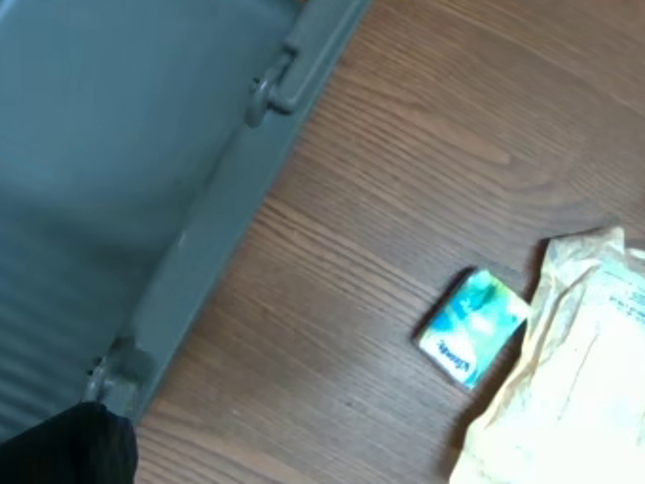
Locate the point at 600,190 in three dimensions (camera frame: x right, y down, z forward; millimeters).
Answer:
(223, -41, 468)

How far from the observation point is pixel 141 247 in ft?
1.451

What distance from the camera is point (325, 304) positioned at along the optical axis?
0.462m

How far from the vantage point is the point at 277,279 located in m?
0.464

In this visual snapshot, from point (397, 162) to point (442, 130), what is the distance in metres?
0.045

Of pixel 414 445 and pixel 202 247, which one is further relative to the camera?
pixel 414 445

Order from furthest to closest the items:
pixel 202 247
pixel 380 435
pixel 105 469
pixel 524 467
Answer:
pixel 380 435
pixel 524 467
pixel 202 247
pixel 105 469

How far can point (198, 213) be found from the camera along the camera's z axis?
0.635 ft

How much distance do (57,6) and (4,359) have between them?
240 mm

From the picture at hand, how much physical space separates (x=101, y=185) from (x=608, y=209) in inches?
14.85

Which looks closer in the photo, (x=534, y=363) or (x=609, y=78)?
(x=534, y=363)

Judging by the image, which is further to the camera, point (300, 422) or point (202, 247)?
point (300, 422)

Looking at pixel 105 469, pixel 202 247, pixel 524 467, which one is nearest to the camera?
pixel 105 469

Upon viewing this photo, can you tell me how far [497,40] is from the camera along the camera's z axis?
481 millimetres

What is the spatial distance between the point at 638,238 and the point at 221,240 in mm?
391

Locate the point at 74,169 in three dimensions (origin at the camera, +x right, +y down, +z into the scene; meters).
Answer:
(-0.165, -0.049, 0.445)

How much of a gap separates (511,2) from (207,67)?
0.248 meters

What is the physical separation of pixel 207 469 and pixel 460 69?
0.353 metres

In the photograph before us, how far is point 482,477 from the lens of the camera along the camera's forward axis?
424 mm

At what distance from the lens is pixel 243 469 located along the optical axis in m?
0.451

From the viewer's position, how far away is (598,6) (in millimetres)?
484

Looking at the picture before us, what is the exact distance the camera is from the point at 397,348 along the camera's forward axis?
45.8 cm

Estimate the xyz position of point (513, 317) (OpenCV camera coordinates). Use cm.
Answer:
(13.7, 5.5, 42.9)
